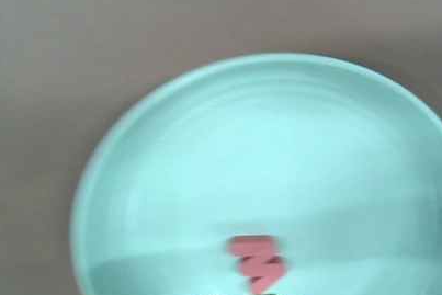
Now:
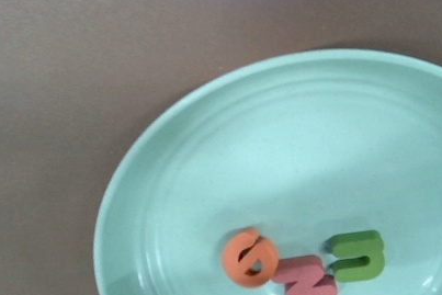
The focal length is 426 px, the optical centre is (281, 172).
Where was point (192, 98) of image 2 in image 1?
[184, 81]
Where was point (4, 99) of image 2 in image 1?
[7, 63]
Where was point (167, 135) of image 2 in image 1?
[156, 112]
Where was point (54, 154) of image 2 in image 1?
[44, 120]
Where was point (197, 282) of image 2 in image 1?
[160, 255]
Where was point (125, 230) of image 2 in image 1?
[103, 196]
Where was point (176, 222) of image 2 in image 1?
[149, 195]
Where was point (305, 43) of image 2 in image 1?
[283, 52]
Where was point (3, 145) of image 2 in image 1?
out of view
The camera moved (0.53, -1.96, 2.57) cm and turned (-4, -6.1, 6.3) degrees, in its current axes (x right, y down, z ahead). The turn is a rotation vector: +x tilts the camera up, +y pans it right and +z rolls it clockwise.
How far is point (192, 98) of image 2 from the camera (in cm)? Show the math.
Match in image 1: (184, 81)
Lens distortion: small
With the camera's turn undone = (184, 81) rotated by (4, 6.1, -6.3) degrees = (219, 60)
Disparity in y = 60 - 98 = -38 px
Pixels from centre = 60 - 172 = -112 px
Depth = (focal length * move down - pixels from centre * move ahead) / disparity = (426 * (-1.96) - (-112) * 2.57) / (-38) = (-834.96 - (-287.84)) / (-38) = -547.12 / (-38) = 14.4 cm
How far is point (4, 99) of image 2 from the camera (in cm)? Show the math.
Match in image 1: (7, 63)
Lens distortion: small
With the camera's turn undone = (7, 63) rotated by (4, 6.1, -6.3) degrees = (52, 66)
Disparity in x = 52 - 4 = 48 px
Pixels from centre = 52 - 281 = -229 px
Depth = (focal length * move right - pixels from centre * move ahead) / disparity = (426 * 0.53 - (-229) * 2.57) / 48 = (225.78 - (-588.53)) / 48 = 814.31 / 48 = 17.0 cm
